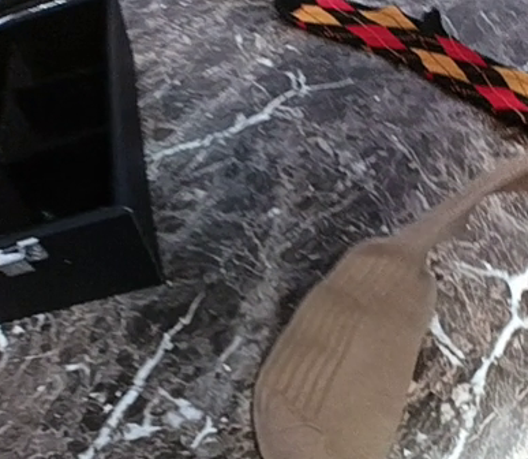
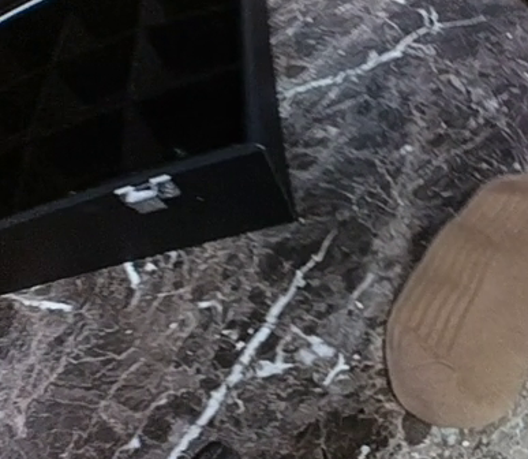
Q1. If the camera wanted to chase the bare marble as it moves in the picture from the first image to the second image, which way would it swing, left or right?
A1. right

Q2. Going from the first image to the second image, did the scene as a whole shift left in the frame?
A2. no

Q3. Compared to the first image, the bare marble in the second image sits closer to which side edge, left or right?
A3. right

